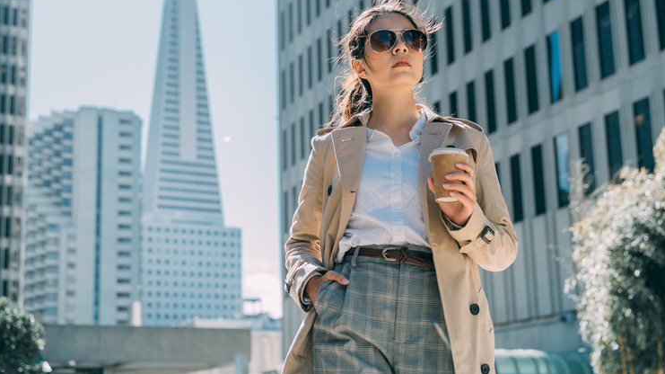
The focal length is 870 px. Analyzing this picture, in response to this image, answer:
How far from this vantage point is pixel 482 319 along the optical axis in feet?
8.33

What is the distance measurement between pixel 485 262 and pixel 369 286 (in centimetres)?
36

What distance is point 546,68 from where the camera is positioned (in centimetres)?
2466

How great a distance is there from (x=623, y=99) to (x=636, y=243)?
11.2 metres

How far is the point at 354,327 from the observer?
8.09 feet

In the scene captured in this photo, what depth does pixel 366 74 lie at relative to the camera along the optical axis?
120 inches

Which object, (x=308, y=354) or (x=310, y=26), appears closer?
(x=308, y=354)

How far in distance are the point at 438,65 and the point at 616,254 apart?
19.0 metres

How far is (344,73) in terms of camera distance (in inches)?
132

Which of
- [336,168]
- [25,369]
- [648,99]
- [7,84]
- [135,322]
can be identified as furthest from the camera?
[7,84]

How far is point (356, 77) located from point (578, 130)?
21.1 meters

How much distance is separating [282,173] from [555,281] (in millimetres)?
19686

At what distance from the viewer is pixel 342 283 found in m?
2.51

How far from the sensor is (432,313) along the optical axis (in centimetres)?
252

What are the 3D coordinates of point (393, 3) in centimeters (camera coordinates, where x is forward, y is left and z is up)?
(315, -22, 66)

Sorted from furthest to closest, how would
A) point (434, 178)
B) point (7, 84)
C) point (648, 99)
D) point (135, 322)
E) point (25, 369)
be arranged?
point (7, 84)
point (135, 322)
point (25, 369)
point (648, 99)
point (434, 178)

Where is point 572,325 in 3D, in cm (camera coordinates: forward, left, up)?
(2295, -632, -366)

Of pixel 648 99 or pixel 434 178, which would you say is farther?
pixel 648 99

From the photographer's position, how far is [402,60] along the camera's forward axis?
2.86m

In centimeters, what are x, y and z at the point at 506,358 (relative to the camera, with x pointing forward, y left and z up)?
(2150, -431, -423)

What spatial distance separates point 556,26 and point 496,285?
25.6ft

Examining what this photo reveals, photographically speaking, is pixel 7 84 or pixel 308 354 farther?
pixel 7 84

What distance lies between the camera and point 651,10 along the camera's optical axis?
2092 centimetres
